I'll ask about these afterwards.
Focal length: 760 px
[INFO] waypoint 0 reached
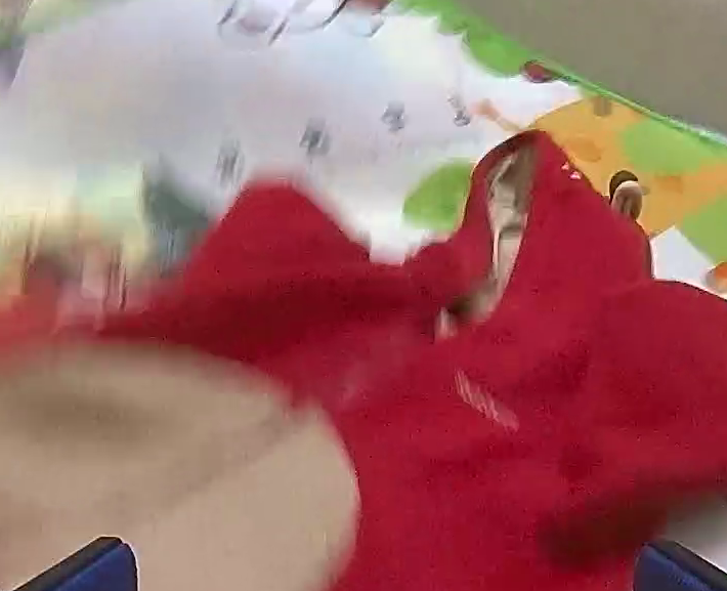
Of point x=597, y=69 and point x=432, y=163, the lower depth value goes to point x=432, y=163.
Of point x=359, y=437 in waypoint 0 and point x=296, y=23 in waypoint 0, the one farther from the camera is point x=296, y=23 in waypoint 0.
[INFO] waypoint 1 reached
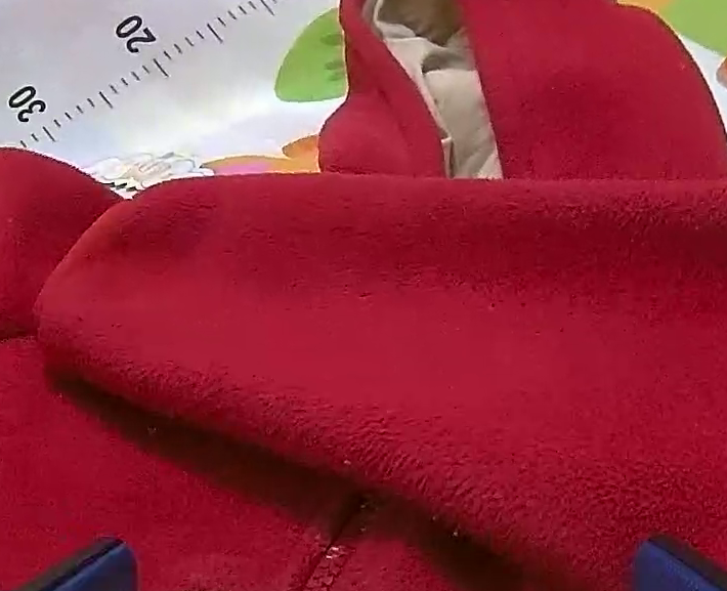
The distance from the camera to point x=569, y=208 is 180 mm.
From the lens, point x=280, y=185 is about 219 mm away.
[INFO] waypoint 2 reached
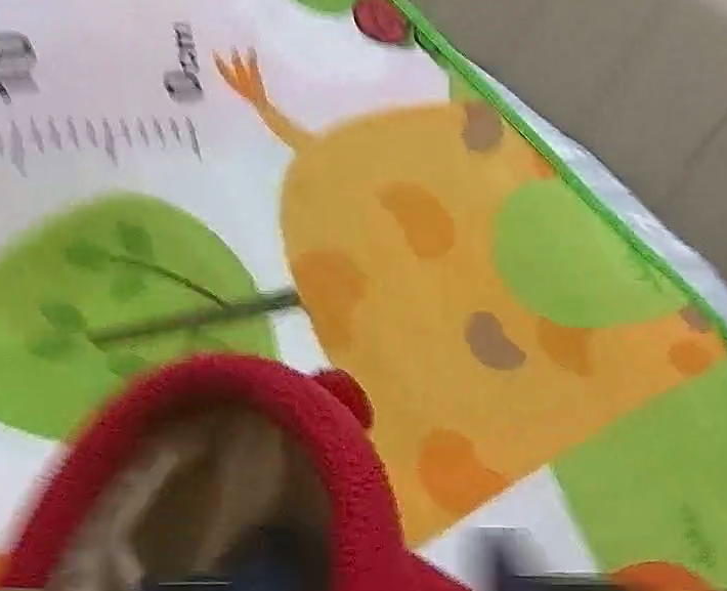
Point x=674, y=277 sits 510 mm from the camera.
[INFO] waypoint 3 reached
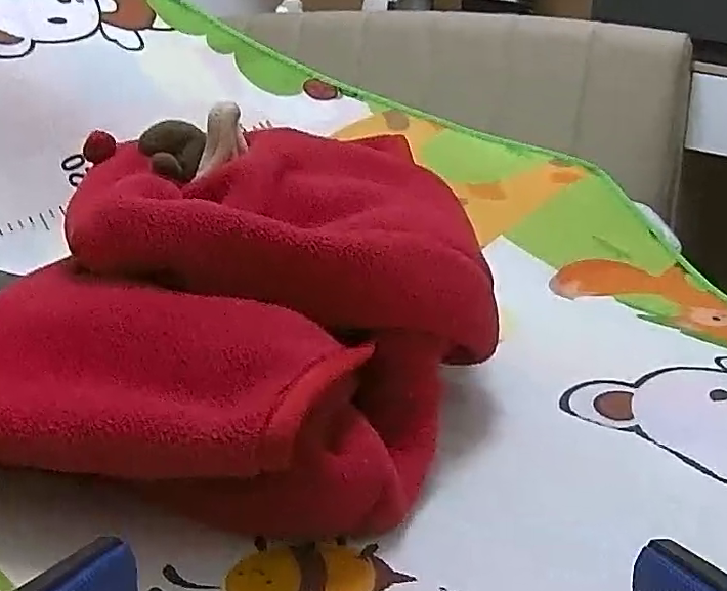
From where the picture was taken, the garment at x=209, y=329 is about 255 mm away.
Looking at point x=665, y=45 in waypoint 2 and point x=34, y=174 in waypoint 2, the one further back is point x=665, y=45 in waypoint 2.
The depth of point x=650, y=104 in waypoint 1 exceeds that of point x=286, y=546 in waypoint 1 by 101 mm.
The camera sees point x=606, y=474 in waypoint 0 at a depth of 373 mm.
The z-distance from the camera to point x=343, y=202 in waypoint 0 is 808 mm.
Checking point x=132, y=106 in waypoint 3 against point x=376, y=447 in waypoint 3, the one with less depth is point x=376, y=447 in waypoint 3.
